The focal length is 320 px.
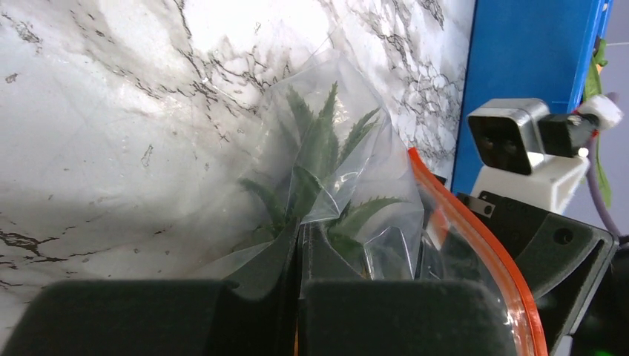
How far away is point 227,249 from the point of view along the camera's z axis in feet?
0.602

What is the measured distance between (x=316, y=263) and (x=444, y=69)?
354 millimetres

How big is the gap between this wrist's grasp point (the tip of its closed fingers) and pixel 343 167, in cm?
5.6

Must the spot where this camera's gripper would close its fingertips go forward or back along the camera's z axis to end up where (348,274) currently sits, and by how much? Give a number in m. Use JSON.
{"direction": "back", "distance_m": 0.067}

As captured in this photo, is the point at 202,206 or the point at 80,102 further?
the point at 202,206

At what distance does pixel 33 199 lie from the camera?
113mm

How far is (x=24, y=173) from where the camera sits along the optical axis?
0.110m

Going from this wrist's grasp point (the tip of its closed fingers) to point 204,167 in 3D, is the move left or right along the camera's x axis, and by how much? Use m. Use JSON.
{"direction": "left", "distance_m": 0.050}

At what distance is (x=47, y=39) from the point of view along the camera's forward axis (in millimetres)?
107

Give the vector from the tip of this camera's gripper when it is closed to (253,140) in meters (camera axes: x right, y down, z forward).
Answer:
(-0.029, -0.042, 0.032)

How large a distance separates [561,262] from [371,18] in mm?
201

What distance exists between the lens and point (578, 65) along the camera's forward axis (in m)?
0.330

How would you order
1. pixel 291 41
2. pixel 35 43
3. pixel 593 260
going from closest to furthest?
pixel 35 43
pixel 593 260
pixel 291 41

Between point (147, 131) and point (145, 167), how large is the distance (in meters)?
0.016

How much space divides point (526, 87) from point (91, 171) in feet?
1.419

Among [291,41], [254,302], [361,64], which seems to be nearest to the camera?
[254,302]

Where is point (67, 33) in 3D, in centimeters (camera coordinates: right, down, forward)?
(-8.7, -5.2, 11.1)

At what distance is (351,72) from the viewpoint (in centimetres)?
22.1

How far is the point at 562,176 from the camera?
18.6 centimetres

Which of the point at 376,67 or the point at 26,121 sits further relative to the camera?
the point at 376,67

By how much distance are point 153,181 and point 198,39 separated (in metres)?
0.068

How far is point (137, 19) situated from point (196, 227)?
9.6 cm

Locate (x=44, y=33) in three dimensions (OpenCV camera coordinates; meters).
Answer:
(-0.091, -0.050, 0.106)

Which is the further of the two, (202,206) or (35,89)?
(202,206)

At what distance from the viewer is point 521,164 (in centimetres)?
19.7

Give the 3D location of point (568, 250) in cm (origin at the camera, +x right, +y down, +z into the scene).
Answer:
(11.1, 3.0, 14.1)

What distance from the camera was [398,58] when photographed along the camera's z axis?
0.942ft
